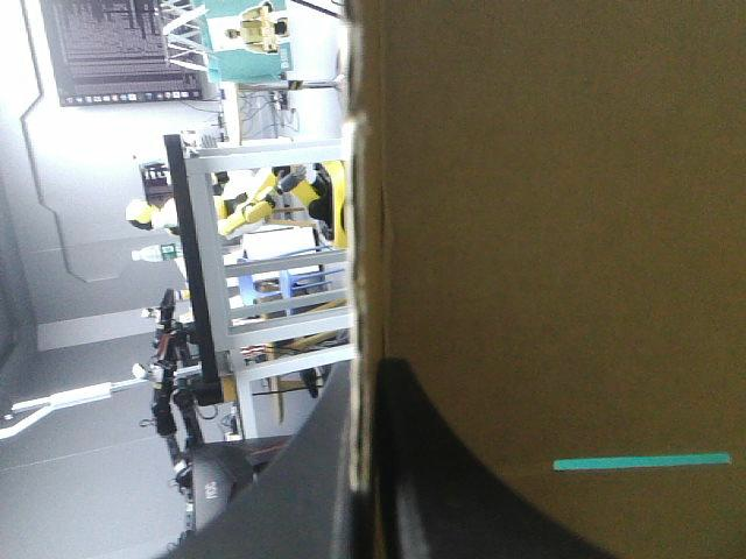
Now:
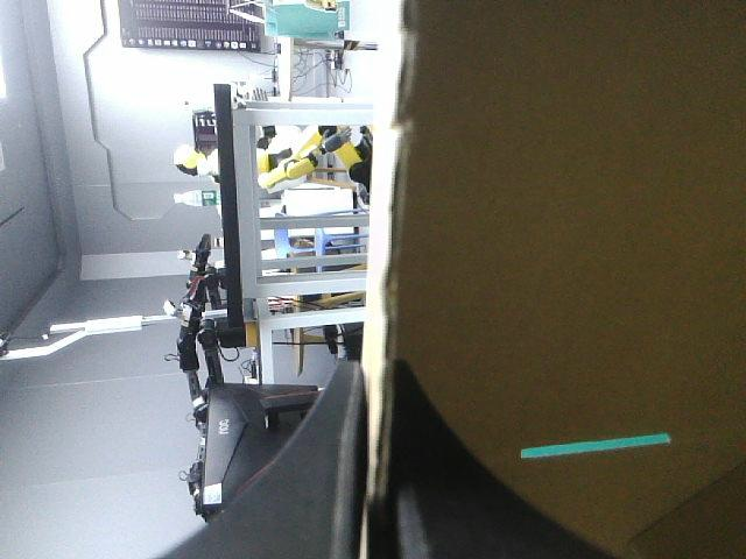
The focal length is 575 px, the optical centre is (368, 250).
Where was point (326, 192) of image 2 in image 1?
[286, 232]
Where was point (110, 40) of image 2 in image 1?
[47, 100]
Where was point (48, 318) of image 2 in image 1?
[9, 396]
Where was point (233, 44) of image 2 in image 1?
[175, 94]
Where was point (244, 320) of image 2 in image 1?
[218, 375]
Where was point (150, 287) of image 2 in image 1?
[114, 350]
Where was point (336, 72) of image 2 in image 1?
[282, 113]
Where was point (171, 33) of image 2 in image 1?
[110, 88]
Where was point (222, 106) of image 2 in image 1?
[174, 157]
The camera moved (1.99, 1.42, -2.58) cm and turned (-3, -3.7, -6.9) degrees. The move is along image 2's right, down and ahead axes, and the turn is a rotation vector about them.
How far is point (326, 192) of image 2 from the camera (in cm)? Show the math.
In image 1: (286, 232)
Lens distortion: small
Corrected for the turn = (286, 232) rotated by (3, 3.7, 6.9) degrees = (328, 195)
Shift in y = 195 - 192 = 3 px, too small to triangulate
Estimated depth ≈ 435.3 cm
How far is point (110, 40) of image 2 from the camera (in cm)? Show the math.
In image 1: (47, 100)
Lens distortion: small
Corrected for the turn = (47, 100) rotated by (3, 3.7, 6.9) degrees = (111, 38)
Shift in y = 38 - 40 = -2 px, too small to triangulate
Estimated depth ≈ 471.0 cm
